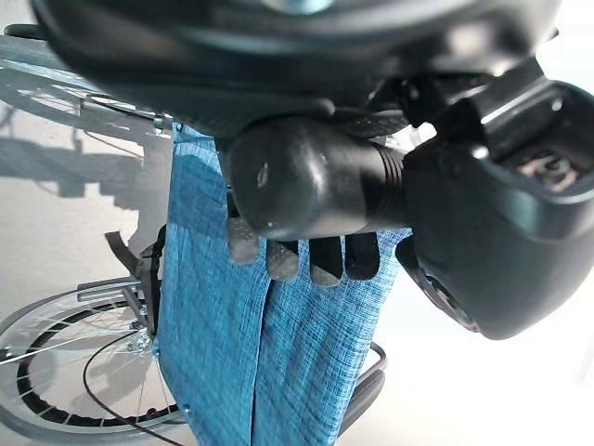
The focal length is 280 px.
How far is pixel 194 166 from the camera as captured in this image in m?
0.330

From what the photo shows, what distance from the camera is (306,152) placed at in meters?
0.061

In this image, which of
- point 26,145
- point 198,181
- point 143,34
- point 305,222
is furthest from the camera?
point 26,145

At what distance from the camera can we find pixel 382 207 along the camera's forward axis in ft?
0.253

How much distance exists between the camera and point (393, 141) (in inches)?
3.38

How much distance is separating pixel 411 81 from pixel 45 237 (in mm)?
861

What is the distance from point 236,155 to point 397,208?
0.048 m

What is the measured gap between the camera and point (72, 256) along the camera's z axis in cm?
69.0

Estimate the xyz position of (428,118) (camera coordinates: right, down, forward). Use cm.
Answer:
(2.4, -2.4, 5.8)

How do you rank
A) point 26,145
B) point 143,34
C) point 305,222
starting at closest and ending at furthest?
point 143,34, point 305,222, point 26,145

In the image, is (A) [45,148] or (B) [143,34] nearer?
(B) [143,34]

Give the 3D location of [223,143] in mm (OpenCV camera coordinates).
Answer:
(-25, -26, 80)

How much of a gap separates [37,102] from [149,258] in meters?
0.393

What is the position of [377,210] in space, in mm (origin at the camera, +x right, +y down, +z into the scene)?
(18, -6, 76)

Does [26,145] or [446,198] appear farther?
[26,145]

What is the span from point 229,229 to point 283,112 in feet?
0.269

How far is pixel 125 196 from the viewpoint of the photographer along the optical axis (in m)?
0.738

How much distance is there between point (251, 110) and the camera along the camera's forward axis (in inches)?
2.38

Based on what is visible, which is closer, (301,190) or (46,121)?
(301,190)

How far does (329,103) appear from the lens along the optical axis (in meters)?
0.060

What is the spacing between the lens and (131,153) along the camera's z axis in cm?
71.9

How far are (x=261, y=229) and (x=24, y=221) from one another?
81.6 cm
